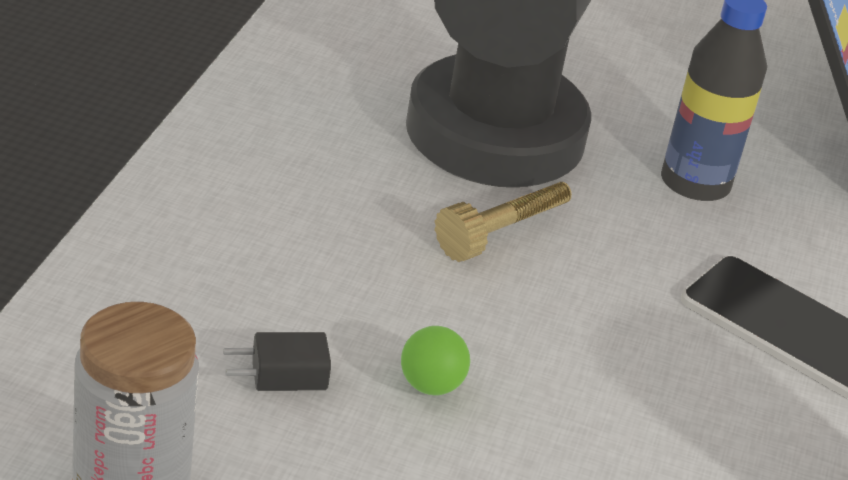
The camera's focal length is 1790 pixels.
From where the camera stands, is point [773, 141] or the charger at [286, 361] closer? The charger at [286, 361]
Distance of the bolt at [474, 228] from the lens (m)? About 1.194 m
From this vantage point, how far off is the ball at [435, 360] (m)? About 1.079 m
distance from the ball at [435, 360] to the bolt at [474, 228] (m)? About 0.143 m
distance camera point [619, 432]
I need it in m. About 1.103 m
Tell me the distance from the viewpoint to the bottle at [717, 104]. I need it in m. About 1.262 m
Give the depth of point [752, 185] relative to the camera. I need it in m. About 1.337 m
